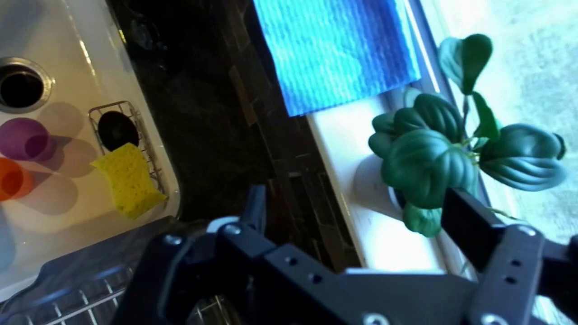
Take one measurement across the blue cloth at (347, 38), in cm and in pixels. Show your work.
Actual span ≈ 13.8 cm
Edges: (273, 59), (407, 22)
Span in the image = sqrt((407 - 273)^2 + (59 - 22)^2) = 139 px
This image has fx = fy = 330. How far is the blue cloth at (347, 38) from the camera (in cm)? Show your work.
Distance = focal length * actual span / span in the image = 330 * 13.8 / 139 = 32.8 cm
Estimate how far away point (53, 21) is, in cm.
68.1
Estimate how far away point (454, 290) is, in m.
0.089
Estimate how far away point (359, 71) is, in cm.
32.9
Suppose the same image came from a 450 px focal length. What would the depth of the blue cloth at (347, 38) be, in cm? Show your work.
Distance = focal length * actual span / span in the image = 450 * 13.8 / 139 = 44.7 cm
